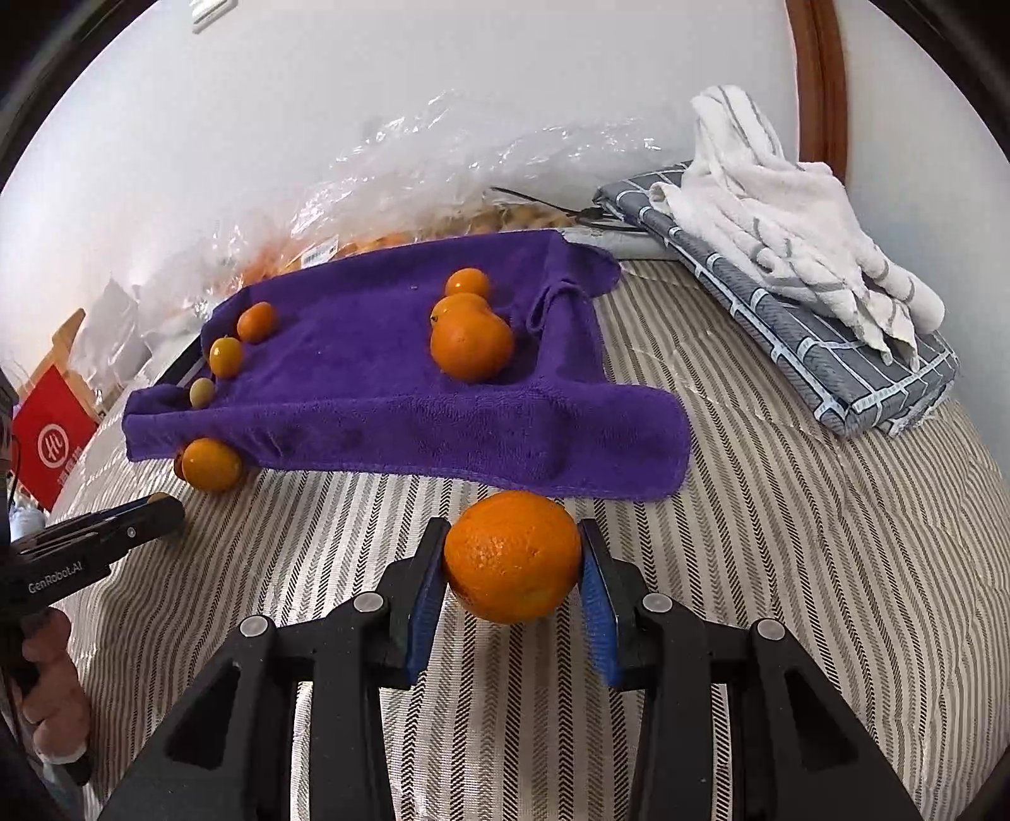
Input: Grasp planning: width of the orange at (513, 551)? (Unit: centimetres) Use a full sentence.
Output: Measured across, the orange at (513, 551) comes to 3.7 cm.
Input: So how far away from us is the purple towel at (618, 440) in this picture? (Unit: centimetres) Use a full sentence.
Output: The purple towel at (618, 440) has a depth from the camera of 14.3 cm.
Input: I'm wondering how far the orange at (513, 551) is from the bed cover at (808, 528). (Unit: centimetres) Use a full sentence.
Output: Measured in 3D, the distance from the bed cover at (808, 528) to the orange at (513, 551) is 12.3 cm.
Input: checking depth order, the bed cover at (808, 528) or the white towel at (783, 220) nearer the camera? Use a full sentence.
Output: Between the bed cover at (808, 528) and the white towel at (783, 220), the one closer to the camera is the bed cover.
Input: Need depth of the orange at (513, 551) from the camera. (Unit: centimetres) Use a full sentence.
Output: The depth of the orange at (513, 551) is 9.3 cm.
